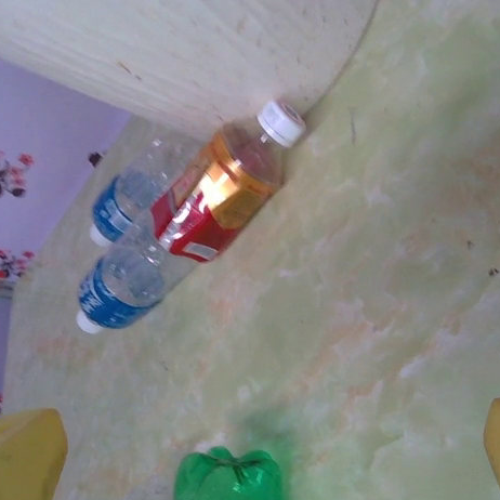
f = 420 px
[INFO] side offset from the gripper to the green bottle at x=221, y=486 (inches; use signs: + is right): -1.0
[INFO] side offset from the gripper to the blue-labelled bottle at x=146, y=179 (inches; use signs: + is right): -4.1
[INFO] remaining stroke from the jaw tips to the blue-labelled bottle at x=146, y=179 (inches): 11.4
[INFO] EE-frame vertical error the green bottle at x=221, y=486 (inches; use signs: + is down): +5.3
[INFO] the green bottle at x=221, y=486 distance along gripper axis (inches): 3.3
